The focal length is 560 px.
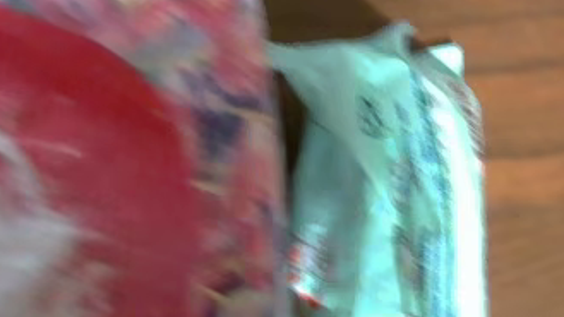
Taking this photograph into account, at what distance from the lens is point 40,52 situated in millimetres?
87

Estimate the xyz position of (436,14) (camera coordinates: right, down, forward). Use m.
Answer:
(0.048, -0.045, 0.169)

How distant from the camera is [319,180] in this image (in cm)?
12.7

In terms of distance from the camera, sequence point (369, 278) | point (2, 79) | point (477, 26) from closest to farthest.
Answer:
point (2, 79) → point (369, 278) → point (477, 26)

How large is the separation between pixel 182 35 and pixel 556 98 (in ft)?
0.458

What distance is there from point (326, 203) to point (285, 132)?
33 mm

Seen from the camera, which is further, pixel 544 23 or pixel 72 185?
pixel 544 23

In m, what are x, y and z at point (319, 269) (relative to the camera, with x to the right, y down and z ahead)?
(0.009, 0.025, 0.125)

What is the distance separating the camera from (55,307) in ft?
0.277

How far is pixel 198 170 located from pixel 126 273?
0.019 metres

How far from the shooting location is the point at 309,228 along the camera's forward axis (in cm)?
12.9

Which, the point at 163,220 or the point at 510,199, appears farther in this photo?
the point at 510,199

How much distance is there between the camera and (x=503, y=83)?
17.4 cm

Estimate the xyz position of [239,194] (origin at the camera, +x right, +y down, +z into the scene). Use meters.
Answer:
(-0.007, 0.006, 0.094)

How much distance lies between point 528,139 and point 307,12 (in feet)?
0.276

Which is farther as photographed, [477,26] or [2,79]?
[477,26]

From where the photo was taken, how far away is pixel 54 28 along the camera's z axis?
0.290ft

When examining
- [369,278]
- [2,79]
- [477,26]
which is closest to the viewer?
[2,79]

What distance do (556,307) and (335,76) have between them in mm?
119

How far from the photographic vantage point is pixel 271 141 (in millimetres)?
97

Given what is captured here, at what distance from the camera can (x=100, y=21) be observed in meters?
0.090

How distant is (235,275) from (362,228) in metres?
0.036

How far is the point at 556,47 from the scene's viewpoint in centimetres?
18.0
